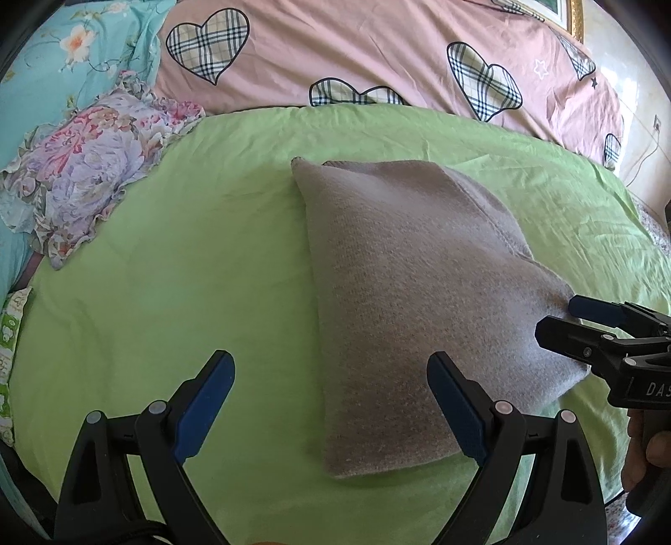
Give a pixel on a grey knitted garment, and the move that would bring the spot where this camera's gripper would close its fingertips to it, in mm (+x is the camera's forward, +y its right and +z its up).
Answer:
(414, 302), offset (10, 48, 23)

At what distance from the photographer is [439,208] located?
21.6cm

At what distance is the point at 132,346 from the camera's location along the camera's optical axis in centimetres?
17.1

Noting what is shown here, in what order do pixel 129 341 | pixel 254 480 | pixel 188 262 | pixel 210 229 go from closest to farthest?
pixel 254 480 < pixel 129 341 < pixel 188 262 < pixel 210 229

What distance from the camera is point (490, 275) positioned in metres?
0.16

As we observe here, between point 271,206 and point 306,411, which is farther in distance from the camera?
point 271,206

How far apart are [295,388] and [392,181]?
0.23 meters

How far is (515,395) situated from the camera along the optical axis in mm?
121

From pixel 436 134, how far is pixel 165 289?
1.610 ft

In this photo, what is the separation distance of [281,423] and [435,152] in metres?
0.42

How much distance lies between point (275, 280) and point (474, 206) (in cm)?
20.3

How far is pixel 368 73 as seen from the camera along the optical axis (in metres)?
0.38

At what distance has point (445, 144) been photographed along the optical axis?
38.2 cm

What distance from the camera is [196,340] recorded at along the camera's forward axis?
7.18 inches

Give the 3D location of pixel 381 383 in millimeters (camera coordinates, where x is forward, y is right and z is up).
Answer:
(122, 26, -51)

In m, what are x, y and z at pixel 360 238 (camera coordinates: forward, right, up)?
(0.165, 0.020, 0.028)

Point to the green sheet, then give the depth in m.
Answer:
[176, 276], 0.223 m

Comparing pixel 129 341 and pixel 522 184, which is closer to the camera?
pixel 129 341

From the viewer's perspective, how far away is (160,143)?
37.4cm

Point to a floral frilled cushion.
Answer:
(79,184)
